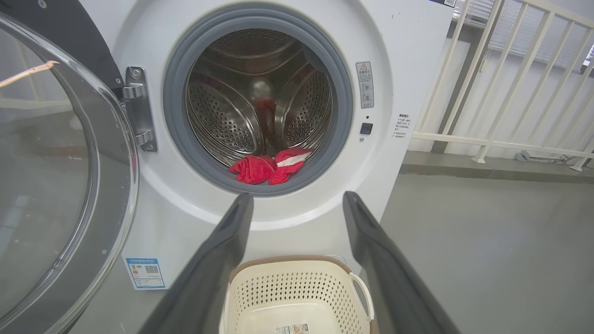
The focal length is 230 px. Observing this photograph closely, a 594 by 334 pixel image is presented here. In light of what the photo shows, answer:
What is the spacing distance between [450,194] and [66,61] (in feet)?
5.194

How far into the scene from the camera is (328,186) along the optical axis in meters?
0.504

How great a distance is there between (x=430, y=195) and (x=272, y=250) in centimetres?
107.6

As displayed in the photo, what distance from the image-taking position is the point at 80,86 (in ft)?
0.651

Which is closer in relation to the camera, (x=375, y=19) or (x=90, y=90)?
(x=90, y=90)

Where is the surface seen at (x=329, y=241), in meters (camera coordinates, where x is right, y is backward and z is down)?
(0.078, -0.563, 0.158)

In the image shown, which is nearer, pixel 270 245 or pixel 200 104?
pixel 270 245

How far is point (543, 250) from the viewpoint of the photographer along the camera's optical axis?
0.924 metres

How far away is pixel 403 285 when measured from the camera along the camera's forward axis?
0.060m

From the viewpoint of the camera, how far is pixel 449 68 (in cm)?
139.5

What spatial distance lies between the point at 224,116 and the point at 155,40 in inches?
16.86

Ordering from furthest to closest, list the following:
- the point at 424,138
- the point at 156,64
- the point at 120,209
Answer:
the point at 424,138
the point at 156,64
the point at 120,209

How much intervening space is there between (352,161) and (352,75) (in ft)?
0.558

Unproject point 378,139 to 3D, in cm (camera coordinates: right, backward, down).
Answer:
(16.5, -46.2, -8.0)

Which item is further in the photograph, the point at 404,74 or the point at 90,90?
the point at 404,74

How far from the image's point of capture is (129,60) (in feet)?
1.100

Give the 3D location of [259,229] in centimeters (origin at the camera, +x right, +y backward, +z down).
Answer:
(-8.7, -50.9, 11.7)

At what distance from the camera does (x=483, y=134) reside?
1608 mm

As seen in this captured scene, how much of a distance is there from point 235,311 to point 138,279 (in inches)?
10.00

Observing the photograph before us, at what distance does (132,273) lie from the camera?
1.710 ft

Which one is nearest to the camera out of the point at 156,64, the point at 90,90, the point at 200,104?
the point at 90,90

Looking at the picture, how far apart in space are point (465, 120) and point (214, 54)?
1712mm

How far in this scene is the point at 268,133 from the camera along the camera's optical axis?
790mm
